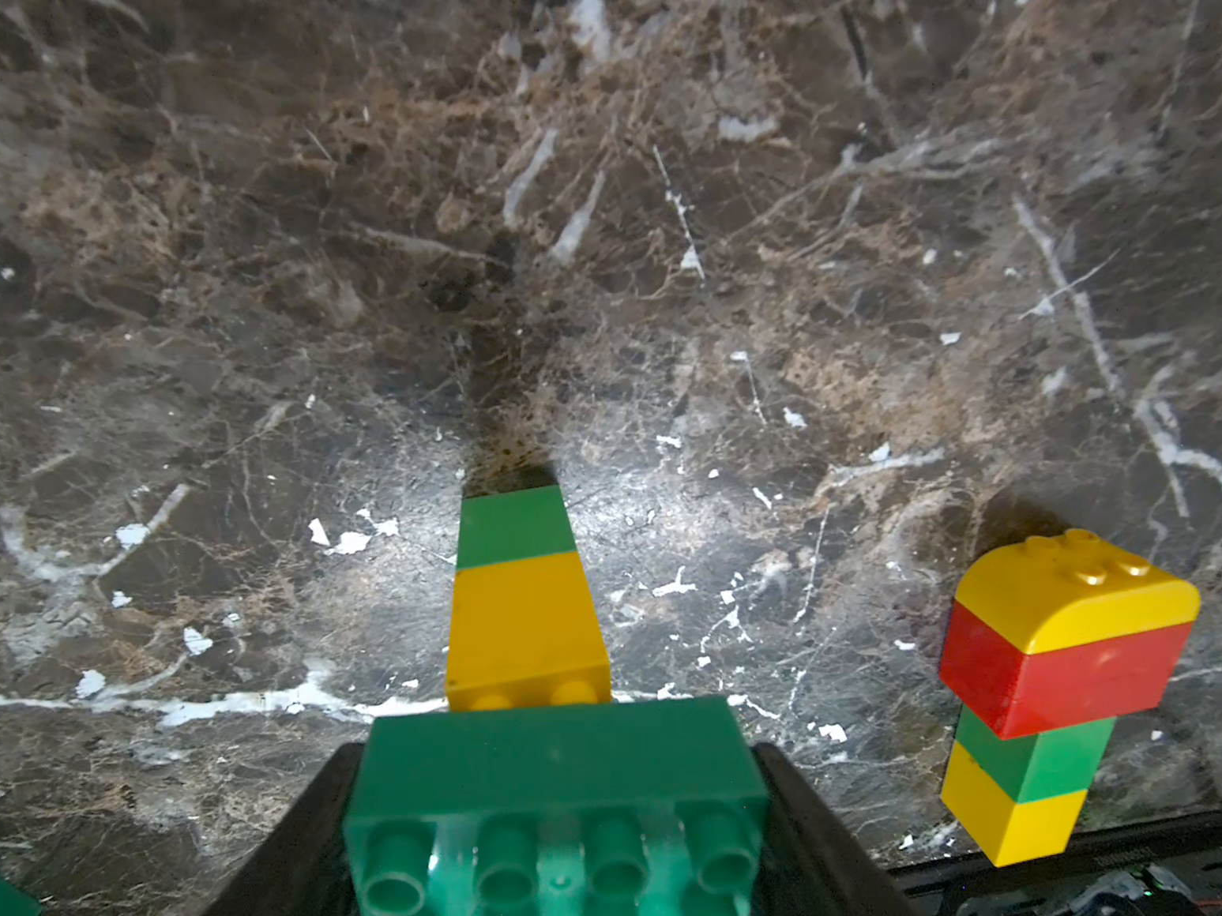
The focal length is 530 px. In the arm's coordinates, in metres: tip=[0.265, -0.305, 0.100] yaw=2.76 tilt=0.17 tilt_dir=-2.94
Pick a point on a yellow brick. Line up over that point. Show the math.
Yellow brick: at (524, 633)
Spot straight below the gripper: (552, 774)
Offset right in the image ≈ -0.003 m
Offset up in the image ≈ 0.012 m
Image right, in the arm's axes = (cos(yaw), sin(yaw)) = (cos(2.76), sin(2.76)) = (-0.928, 0.372)
Image up, in the arm's axes = (-sin(yaw), cos(yaw)) = (-0.372, -0.928)
Move = offset right × image right + offset up × image up = -0.003 × (-0.928, 0.372) + 0.012 × (-0.372, -0.928) = (-0.002, -0.012) m
Goal = tip + move = (0.265, -0.305) + (-0.002, -0.012) = (0.263, -0.317) m
Distance to move = √((-0.002)² + (-0.012)²) = 0.012 m
Already lined up (within 0.02 m)? 0.012 < 0.02, so yes
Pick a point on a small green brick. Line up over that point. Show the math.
Small green brick: at (1046, 764)
Spot straight below the gripper: (552, 774)
Offset right in the image ≈ 0.203 m
Offset up in the image ≈ -0.091 m
Image right, in the arm's axes = (cos(yaw), sin(yaw)) = (cos(2.76), sin(2.76)) = (-0.928, 0.372)
Image up, in the arm's axes = (-sin(yaw), cos(yaw)) = (-0.372, -0.928)
Move = offset right × image right + offset up × image up = 0.203 × (-0.928, 0.372) + (-0.091) × (-0.372, -0.928) = (-0.155, 0.160) m
Goal = tip + move = (0.265, -0.305) + (-0.155, 0.160) = (0.110, -0.145) m
Distance to move = √((-0.155)² + 0.160²) = 0.223 m
Already lined up (within 0.02 m)? 0.223 ≥ 0.02, so no
